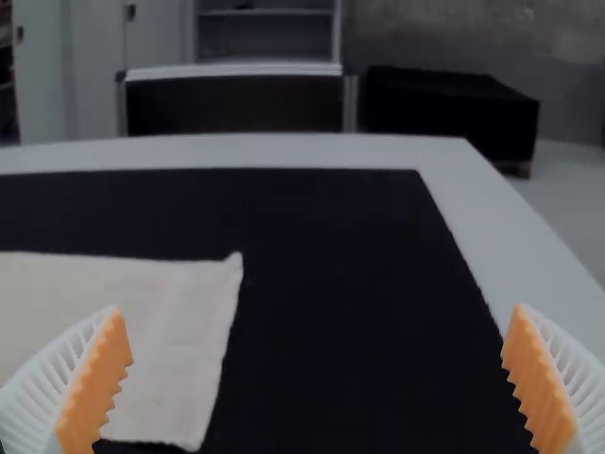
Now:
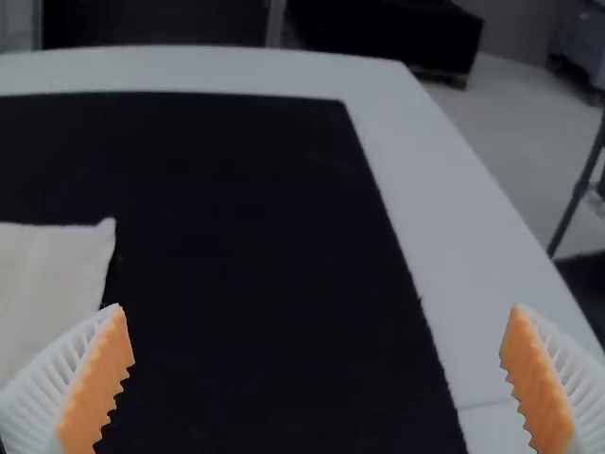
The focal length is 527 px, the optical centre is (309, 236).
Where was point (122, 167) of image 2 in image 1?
[238, 217]
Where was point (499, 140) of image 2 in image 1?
[562, 220]
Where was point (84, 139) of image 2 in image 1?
[200, 198]
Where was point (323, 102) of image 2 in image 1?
[401, 171]
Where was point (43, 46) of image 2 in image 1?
[129, 134]
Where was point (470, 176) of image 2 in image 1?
[525, 219]
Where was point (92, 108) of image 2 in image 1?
[202, 176]
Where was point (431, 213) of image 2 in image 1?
[494, 244]
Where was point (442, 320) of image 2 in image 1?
[507, 312]
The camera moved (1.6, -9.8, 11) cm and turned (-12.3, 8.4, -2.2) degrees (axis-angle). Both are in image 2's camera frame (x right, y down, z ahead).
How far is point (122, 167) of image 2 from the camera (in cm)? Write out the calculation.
In image 1: (238, 217)
Lens distortion: too large to triangulate
Estimated depth ~ 52.9 cm
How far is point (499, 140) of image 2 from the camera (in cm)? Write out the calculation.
In image 1: (562, 220)
Lens distortion: too large to triangulate
Estimated depth ~ 253.3 cm
